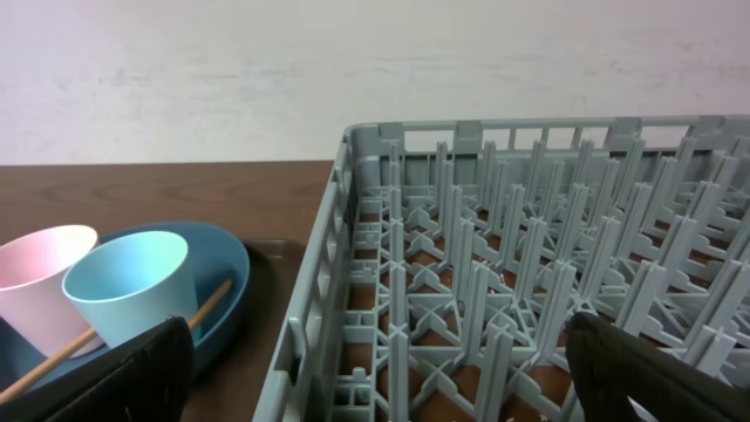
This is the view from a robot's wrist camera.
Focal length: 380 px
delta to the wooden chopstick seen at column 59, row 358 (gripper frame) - left 0.204 m / down 0.119 m / forward 0.110 m
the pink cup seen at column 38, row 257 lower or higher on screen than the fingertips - higher
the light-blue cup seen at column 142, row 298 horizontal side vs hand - left
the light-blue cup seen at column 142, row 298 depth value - 0.236 m
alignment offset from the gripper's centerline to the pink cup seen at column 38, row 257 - left 0.265 m / down 0.087 m
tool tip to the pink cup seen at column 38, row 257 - 0.332 m
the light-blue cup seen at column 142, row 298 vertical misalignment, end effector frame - down 0.077 m
